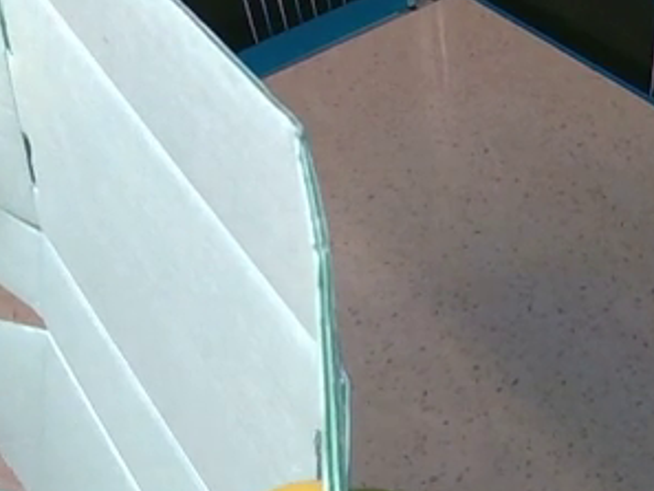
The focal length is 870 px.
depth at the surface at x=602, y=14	75.7 centimetres
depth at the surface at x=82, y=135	18.9 centimetres
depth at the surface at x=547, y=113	73.6 centimetres
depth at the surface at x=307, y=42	90.6 centimetres
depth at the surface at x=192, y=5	85.8 centimetres
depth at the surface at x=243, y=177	12.2 centimetres
